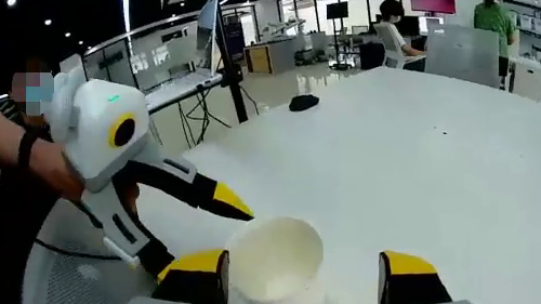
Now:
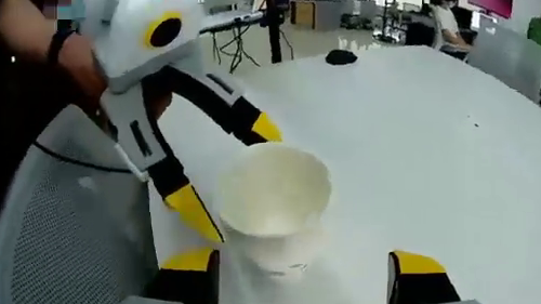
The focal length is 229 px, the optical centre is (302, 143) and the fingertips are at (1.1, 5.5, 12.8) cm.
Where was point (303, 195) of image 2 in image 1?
[300, 255]
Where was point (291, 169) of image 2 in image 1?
[285, 237]
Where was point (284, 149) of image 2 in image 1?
[274, 223]
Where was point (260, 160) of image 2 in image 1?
[257, 238]
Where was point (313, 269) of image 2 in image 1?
out of view
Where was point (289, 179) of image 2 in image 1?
[285, 246]
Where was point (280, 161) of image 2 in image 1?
[274, 234]
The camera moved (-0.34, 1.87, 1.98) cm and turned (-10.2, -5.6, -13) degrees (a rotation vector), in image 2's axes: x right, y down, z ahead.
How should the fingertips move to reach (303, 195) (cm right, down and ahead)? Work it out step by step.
Same point in image 1: (300, 255)
Lens distortion: too large to triangulate
Depth by eye ≈ 15.0 cm
Right of the camera = (x - centre x) × depth / focal length = (303 - 302) × 15.0 / 229 = 0.1 cm
Down from the camera = (y - centre y) × depth / focal length = (195 - 143) × 15.0 / 229 = 3.4 cm
Offset = (right, down, depth) - fingertips = (0.1, 3.4, 15.0) - (1.1, 5.5, 12.8) = (-1.0, -2.1, 2.2) cm
If I closed now, would that point be between the fingertips? no
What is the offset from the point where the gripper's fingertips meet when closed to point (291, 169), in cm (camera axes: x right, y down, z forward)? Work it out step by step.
Same point in image 1: (285, 237)
Lens distortion: too large to triangulate
Depth by eye ≈ 15.7 cm
Right of the camera = (x - centre x) × depth / focal length = (291 - 302) × 15.7 / 229 = -0.8 cm
Down from the camera = (y - centre y) × depth / focal length = (169 - 143) × 15.7 / 229 = 1.8 cm
Offset = (right, down, depth) - fingertips = (-0.8, 1.8, 15.7) - (1.1, 5.5, 12.8) = (-1.9, -3.7, 2.9) cm
If I closed now, would that point be between the fingertips? no
